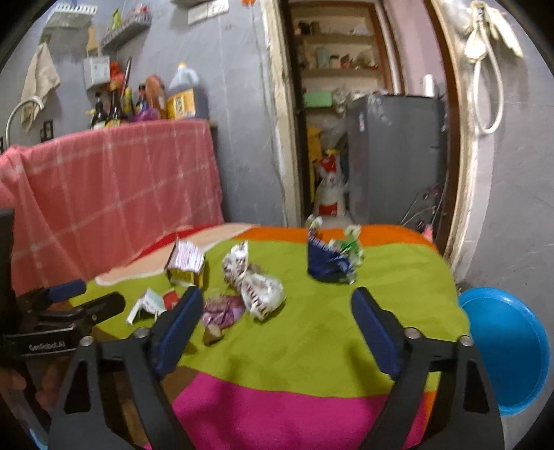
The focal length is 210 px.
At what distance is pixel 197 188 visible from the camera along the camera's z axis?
21.91 inches

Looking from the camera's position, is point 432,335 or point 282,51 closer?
point 432,335

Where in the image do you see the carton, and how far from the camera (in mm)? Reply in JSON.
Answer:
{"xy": [187, 263], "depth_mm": 254}

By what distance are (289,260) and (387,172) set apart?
0.929 m

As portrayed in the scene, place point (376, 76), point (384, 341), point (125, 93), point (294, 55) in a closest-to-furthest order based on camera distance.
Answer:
point (384, 341) → point (125, 93) → point (294, 55) → point (376, 76)

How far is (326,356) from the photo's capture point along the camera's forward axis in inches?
5.58

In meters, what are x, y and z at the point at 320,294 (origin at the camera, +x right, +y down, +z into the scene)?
(0.047, 0.066, 0.210)

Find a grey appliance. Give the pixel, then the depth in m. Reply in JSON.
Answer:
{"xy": [395, 156], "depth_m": 0.900}

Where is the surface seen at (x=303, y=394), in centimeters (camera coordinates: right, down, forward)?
(1.9, 11.0, 11.2)

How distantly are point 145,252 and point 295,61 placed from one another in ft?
5.196

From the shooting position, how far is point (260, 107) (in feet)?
2.001

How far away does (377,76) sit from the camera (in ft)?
4.622

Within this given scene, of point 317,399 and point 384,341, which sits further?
point 317,399

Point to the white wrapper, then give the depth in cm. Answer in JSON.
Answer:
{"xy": [255, 280], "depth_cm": 21.2}

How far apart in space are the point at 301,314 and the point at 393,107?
107.0cm

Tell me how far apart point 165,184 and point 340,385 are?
0.481 m

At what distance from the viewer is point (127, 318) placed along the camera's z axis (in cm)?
17.5

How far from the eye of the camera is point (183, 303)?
0.089 meters

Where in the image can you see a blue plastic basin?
(506, 350)

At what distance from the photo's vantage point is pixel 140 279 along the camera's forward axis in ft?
0.800

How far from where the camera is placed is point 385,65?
4.083 ft
